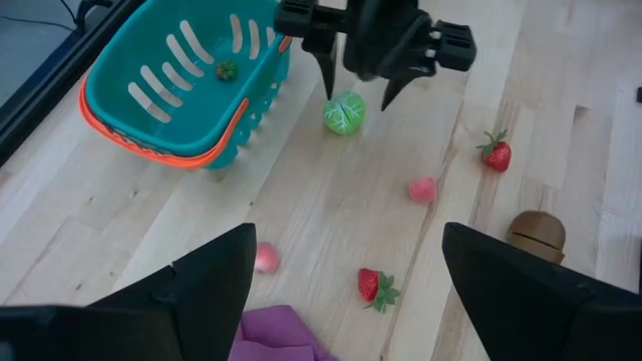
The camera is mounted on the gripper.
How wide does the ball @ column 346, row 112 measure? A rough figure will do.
2 in
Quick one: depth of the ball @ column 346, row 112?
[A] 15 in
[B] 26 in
A
